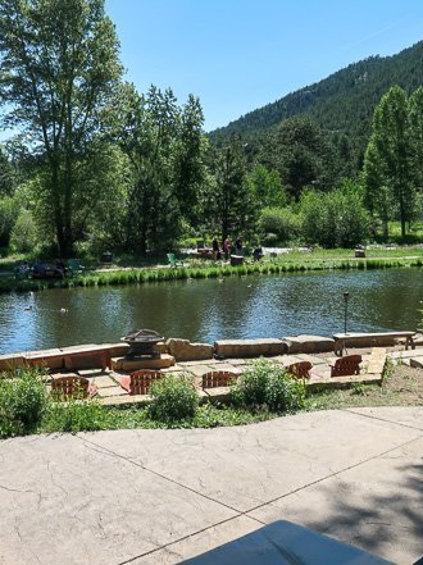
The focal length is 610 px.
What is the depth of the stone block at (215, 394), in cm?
706.6
